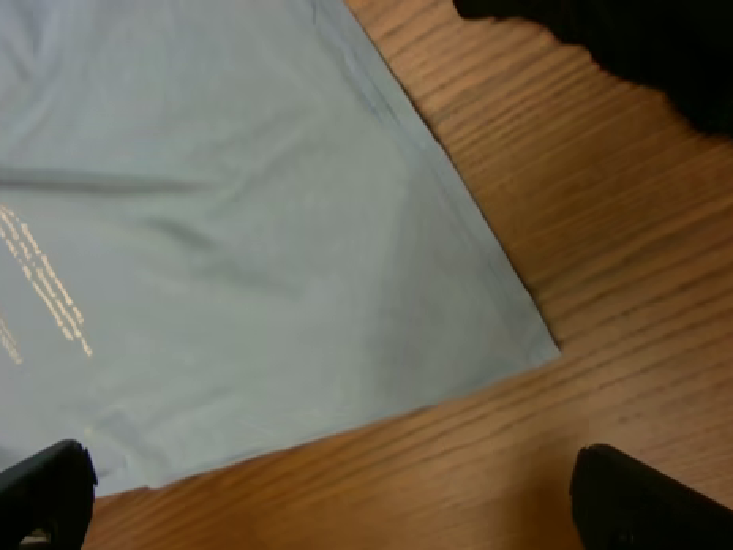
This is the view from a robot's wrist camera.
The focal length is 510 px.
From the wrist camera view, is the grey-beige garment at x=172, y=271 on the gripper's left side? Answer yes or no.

yes

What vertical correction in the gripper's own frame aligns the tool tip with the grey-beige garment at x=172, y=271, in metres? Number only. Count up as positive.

-0.047

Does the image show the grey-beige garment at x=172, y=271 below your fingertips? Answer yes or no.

no

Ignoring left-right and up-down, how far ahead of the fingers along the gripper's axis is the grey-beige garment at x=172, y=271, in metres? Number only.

0.203

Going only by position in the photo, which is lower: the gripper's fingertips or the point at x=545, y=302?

the gripper's fingertips

